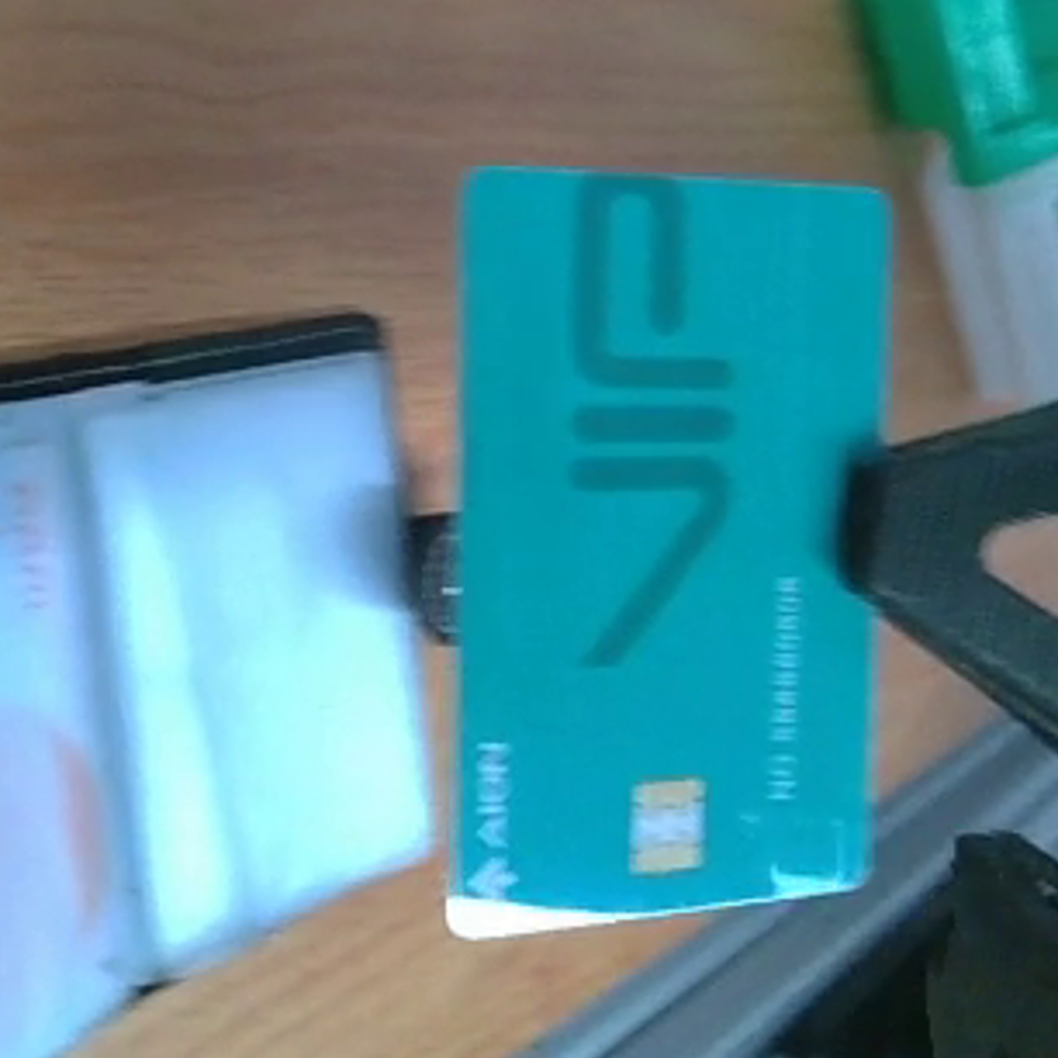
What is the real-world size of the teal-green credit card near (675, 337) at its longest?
I make the teal-green credit card near (675, 337) about 83 mm.

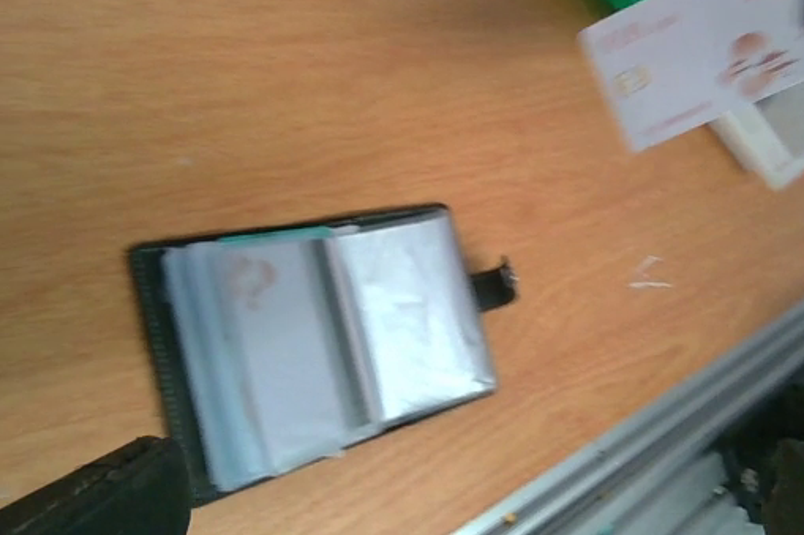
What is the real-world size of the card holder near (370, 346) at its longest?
I make the card holder near (370, 346) about 165 mm.

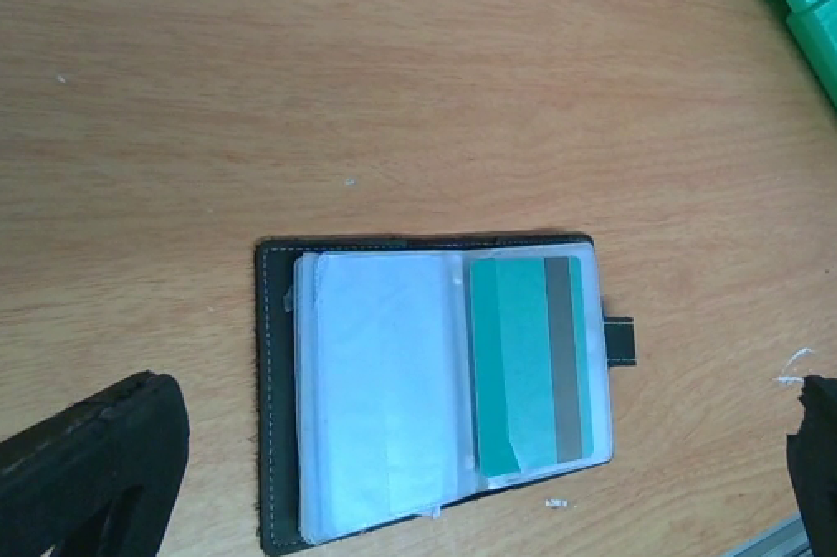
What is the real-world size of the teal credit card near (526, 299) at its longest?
I make the teal credit card near (526, 299) about 85 mm.

